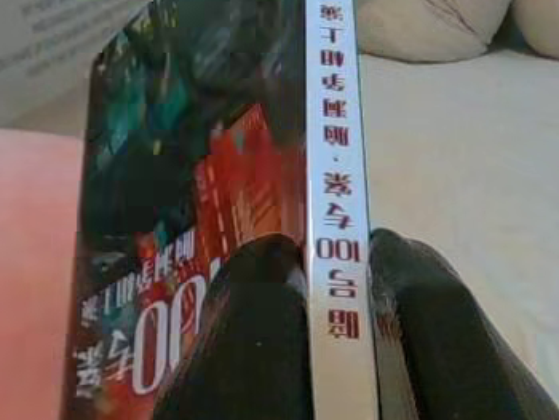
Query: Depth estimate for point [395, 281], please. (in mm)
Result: Approximately 78 mm.
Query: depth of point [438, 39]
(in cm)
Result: It's roughly 105.0 cm from the lens.
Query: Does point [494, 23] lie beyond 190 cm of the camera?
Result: Nope.
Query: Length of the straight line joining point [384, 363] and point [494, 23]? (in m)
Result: Best guess: 1.111 m.
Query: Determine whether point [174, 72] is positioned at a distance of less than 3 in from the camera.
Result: Nope.
